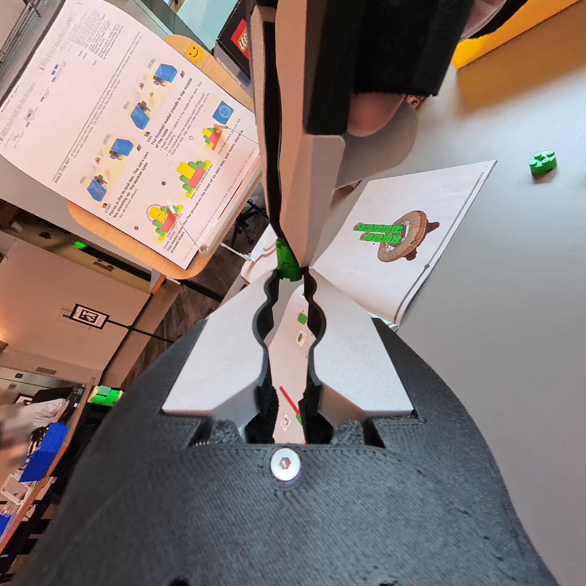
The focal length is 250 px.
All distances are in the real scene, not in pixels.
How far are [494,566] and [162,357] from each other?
87 millimetres

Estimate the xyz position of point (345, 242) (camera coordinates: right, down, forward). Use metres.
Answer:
(0.079, -0.076, 0.368)

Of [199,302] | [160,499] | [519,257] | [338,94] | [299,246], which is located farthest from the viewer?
[199,302]

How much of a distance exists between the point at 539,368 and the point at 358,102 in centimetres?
19.4

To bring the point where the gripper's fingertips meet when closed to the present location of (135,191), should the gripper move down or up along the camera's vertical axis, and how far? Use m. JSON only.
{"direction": "up", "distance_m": 0.150}

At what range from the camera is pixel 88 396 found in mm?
1965

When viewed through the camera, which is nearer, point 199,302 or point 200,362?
point 200,362

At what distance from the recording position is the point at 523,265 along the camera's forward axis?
7.51 inches

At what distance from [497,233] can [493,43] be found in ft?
0.961

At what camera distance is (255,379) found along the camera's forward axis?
7.2 centimetres

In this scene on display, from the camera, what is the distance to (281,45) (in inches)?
3.11

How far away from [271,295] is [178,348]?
5.4cm

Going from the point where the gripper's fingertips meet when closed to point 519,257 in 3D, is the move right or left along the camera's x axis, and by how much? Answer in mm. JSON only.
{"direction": "right", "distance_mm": 181}

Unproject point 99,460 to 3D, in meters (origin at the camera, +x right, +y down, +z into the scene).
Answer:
(-0.043, 0.037, 0.054)

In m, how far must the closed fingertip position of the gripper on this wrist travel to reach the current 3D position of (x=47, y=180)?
0.466

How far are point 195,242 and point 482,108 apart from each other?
1.402 feet

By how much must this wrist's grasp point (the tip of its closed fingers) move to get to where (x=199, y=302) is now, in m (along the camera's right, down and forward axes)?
(-1.256, 0.144, 3.162)

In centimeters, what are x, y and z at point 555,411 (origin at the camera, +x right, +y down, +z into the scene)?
(15.6, 7.0, 14.6)

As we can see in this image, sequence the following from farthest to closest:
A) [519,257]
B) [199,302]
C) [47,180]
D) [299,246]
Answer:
[199,302], [47,180], [519,257], [299,246]

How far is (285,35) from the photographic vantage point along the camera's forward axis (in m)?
0.076

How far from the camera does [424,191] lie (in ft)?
0.986

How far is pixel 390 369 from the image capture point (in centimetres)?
7.4

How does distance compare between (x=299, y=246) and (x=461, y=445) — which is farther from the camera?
(x=299, y=246)

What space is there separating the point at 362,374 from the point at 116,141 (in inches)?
19.72

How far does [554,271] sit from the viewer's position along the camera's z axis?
0.176 m

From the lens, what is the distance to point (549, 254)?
182 millimetres

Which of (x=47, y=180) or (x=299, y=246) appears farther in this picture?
(x=47, y=180)
